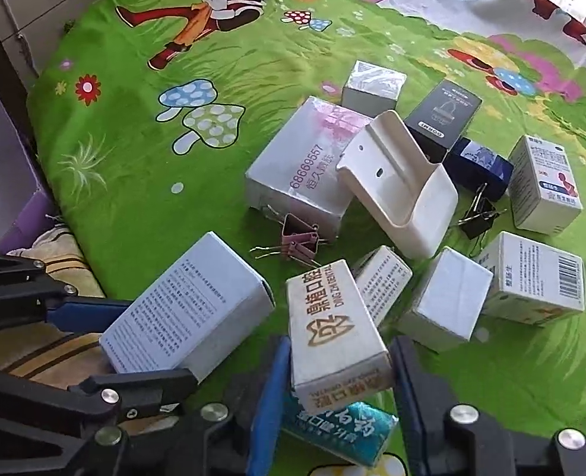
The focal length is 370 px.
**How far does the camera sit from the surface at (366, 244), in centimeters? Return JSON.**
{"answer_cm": 23.3}

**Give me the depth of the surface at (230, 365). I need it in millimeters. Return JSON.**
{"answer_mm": 197}

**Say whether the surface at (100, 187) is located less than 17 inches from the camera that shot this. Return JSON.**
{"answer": true}

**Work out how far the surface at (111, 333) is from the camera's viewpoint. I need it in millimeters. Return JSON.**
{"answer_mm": 159}

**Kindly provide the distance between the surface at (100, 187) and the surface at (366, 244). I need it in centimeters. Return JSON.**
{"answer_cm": 20.6}

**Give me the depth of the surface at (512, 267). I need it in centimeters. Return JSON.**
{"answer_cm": 17.8}

